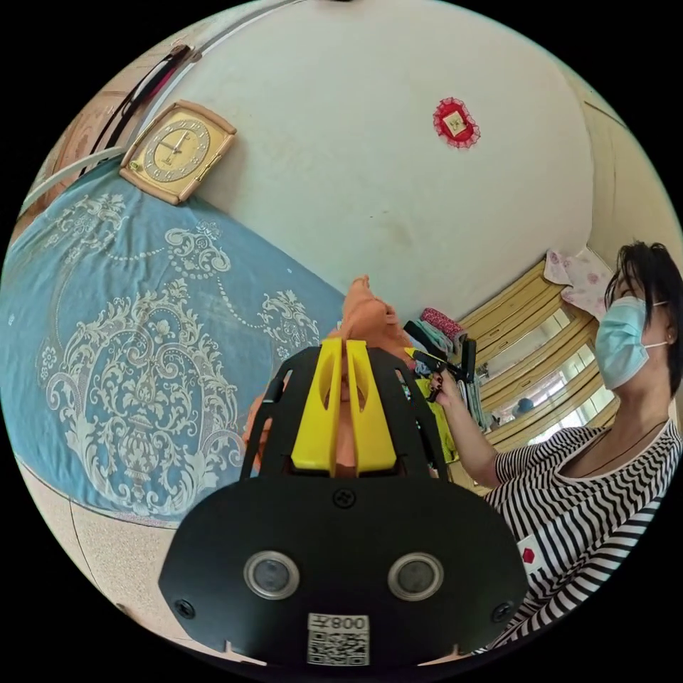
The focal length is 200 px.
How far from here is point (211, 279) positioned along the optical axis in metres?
0.642

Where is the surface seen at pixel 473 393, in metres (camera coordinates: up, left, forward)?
(-0.345, -0.942, 1.253)

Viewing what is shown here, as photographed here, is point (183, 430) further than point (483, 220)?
No

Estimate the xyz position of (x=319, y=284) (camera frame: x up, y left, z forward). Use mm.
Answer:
(430, 168, 1341)

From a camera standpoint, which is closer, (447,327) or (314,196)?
(314,196)

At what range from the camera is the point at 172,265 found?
51.7 cm

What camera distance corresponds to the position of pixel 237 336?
62.8cm

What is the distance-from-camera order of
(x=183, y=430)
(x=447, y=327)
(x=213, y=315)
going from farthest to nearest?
(x=447, y=327) → (x=213, y=315) → (x=183, y=430)

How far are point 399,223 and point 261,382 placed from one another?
1.299m

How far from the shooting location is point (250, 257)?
0.895m

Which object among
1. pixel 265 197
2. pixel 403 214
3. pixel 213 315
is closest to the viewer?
pixel 213 315

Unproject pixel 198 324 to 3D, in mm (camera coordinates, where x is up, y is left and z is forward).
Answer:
(69, 454, 527)

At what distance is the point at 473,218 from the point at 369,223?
89.3cm

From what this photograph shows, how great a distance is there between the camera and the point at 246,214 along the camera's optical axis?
944mm

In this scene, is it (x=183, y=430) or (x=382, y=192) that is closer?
(x=183, y=430)

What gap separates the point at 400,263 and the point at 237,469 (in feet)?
5.262

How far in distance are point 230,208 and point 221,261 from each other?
1.562 ft

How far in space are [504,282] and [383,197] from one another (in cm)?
191.2

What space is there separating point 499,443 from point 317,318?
2.156 meters

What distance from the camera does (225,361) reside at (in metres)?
0.546

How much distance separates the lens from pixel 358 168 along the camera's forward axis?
869mm

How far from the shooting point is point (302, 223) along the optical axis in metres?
1.083

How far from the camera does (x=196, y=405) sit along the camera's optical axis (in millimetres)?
408
